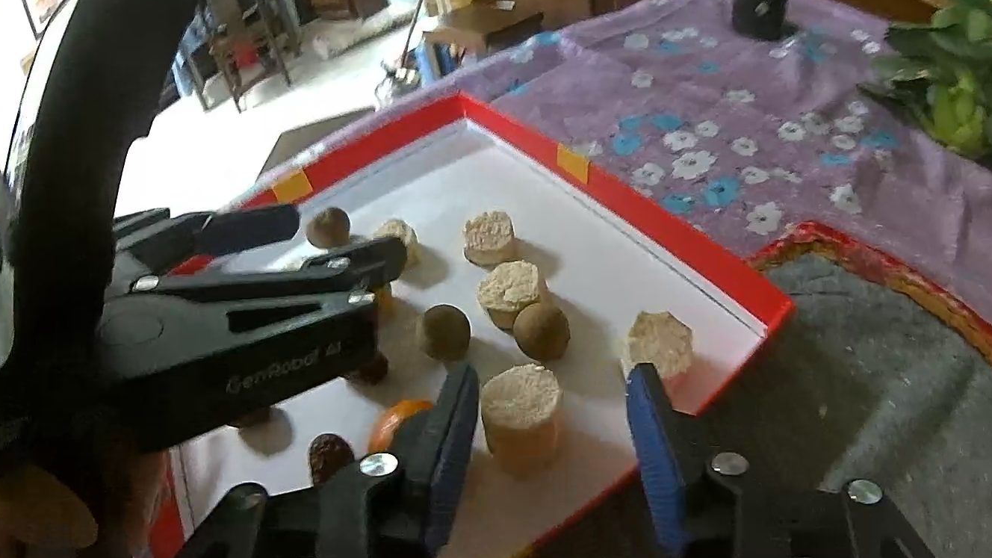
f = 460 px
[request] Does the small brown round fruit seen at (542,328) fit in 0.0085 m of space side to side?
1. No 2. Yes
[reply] 1
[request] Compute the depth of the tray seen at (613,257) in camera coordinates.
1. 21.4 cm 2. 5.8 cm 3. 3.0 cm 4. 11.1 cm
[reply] 1
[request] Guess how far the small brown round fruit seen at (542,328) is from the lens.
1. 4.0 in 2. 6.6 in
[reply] 2
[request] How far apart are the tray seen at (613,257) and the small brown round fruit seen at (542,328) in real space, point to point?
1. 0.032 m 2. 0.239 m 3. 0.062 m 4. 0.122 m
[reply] 3
